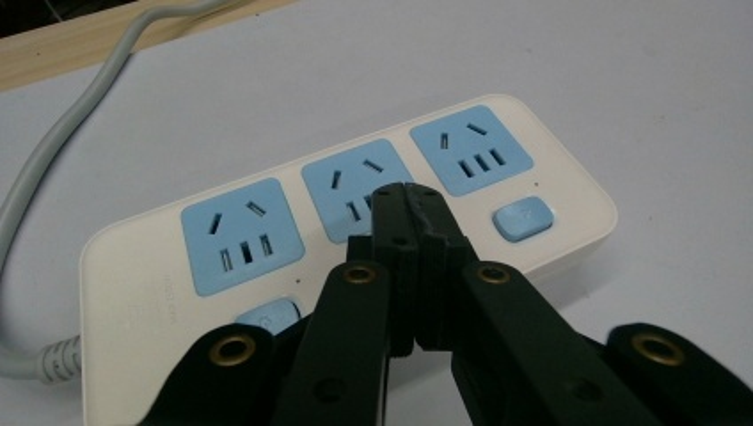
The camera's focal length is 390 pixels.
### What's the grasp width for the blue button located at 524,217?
0.011 m

